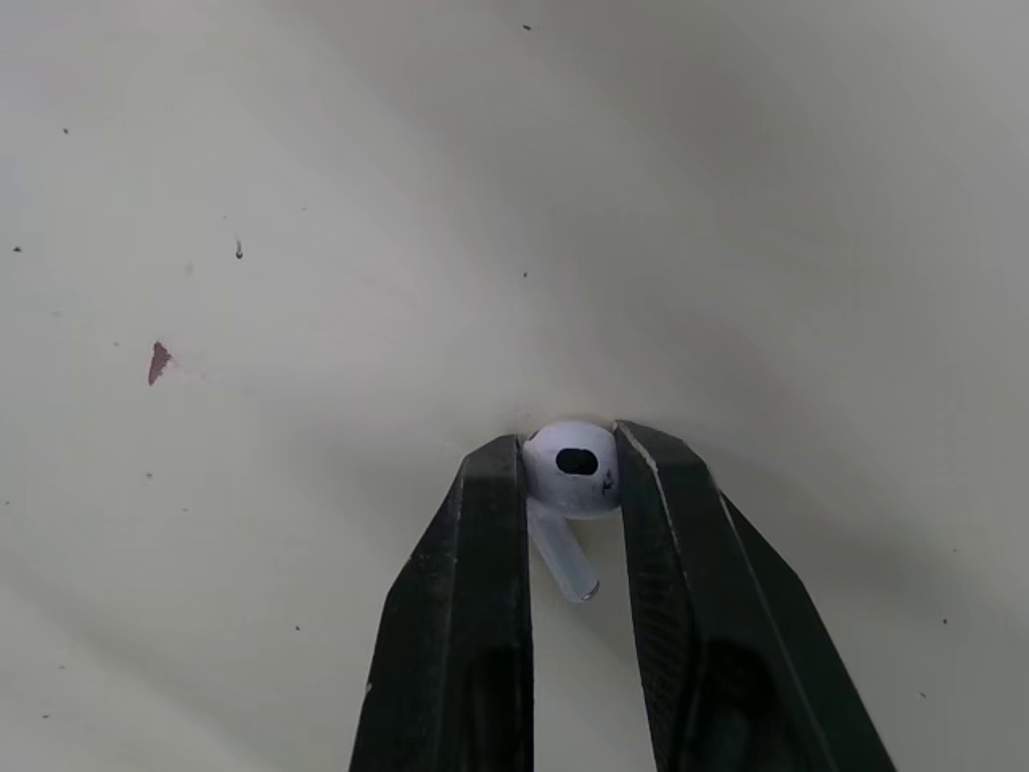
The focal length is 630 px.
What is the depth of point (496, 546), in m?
0.07
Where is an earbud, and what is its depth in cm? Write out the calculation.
Position in the image: (563, 484)
Edge pixels: (566, 420), (582, 602)
Apparent size = sqrt((582 - 566)^2 + (602 - 420)^2) = 183 px
True size ≈ 3.0 cm
Distance from the camera = focal length * true size / apparent size = 630 * 3.0 / 183 = 10.3 cm
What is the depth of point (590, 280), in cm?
9.8
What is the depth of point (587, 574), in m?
0.10
